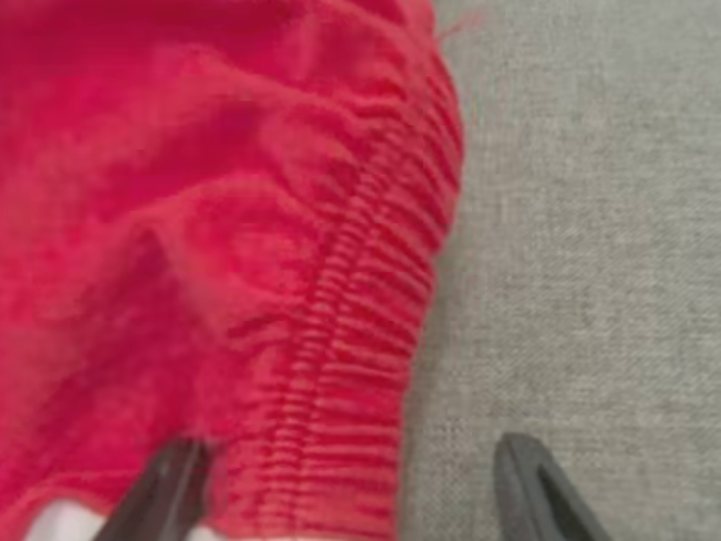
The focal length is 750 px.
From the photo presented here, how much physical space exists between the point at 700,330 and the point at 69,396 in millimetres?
98

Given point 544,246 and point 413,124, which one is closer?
point 413,124

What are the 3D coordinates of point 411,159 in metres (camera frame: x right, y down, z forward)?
(0.008, -0.016, 0.116)

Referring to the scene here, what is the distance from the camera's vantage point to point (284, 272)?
0.106m

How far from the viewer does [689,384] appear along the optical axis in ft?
0.374

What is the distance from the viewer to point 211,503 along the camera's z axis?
97 mm

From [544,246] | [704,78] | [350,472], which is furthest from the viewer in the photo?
[704,78]

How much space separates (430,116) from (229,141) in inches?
1.18

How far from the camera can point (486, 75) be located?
0.592ft

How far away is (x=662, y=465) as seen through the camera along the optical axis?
10.5 cm

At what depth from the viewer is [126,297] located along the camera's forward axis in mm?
106

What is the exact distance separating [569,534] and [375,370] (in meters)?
0.035

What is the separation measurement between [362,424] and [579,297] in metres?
0.049

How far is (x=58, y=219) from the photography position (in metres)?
0.110

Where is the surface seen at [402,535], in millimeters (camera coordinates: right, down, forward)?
(6, 37, 102)

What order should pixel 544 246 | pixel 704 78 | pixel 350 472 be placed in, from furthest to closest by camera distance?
pixel 704 78 > pixel 544 246 > pixel 350 472

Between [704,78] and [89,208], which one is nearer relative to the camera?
[89,208]

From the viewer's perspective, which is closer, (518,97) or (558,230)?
(558,230)

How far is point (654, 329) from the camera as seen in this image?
0.401 feet

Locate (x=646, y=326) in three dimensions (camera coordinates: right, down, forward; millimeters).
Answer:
(47, 9, 123)

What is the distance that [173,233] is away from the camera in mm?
105

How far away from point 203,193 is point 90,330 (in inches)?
0.97

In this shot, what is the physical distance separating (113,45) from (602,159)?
91 millimetres
